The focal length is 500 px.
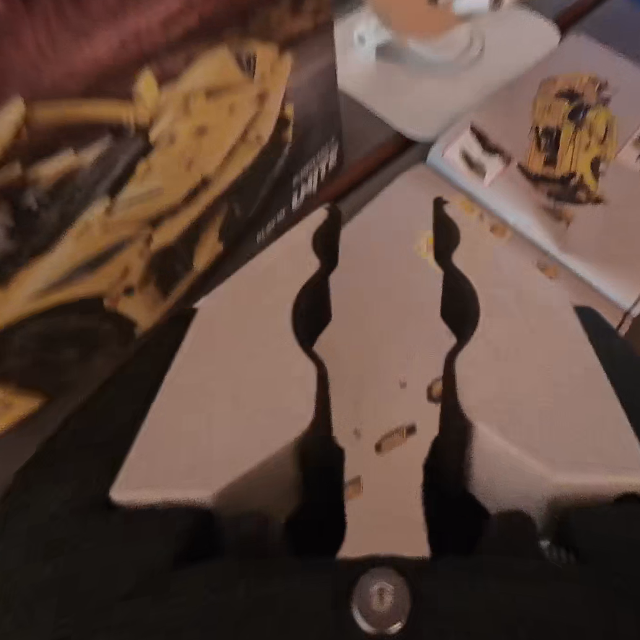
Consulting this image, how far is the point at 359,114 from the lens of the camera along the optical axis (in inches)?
16.10

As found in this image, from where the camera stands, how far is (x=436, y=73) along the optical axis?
41.9 cm

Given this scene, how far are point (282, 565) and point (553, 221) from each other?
0.346 m

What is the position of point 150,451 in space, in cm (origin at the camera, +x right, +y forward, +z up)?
(-2.2, 7.5, -1.7)

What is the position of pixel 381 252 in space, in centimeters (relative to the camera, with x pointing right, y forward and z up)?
(4.5, 34.3, 4.9)

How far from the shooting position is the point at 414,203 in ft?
1.146

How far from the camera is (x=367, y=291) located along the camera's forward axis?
1.099 ft

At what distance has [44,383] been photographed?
0.256 metres

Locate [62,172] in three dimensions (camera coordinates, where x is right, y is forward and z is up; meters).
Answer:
(-0.094, 0.197, 0.057)

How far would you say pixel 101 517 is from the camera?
0.226ft

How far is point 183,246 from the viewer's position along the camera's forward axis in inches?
10.92

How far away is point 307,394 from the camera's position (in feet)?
0.262

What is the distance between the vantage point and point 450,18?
27.6cm
